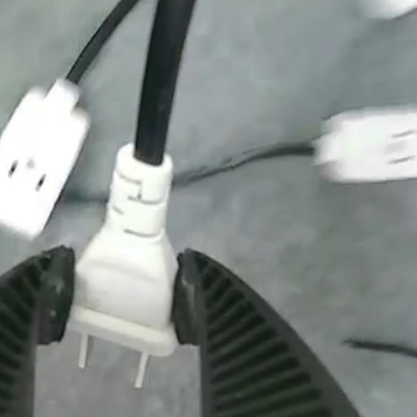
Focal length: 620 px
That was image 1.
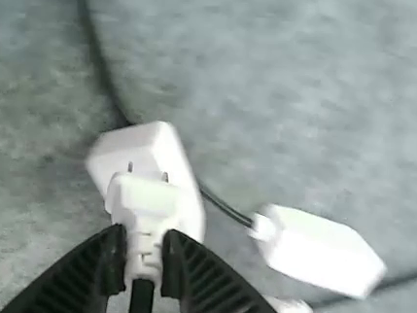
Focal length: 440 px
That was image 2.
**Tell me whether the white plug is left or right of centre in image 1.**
left

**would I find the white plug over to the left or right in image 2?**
right

